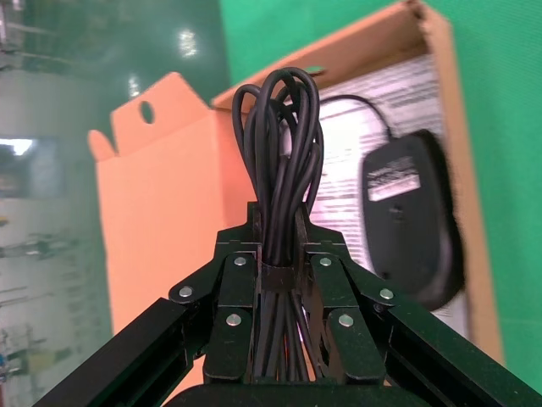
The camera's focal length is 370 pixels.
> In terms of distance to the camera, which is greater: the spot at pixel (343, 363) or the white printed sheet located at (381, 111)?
white printed sheet located at (381, 111)
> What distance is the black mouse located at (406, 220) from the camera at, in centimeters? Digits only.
21
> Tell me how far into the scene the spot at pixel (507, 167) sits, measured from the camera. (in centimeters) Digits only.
20
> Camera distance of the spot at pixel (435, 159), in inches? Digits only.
8
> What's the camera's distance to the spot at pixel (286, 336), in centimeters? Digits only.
15
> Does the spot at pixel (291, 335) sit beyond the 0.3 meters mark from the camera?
no
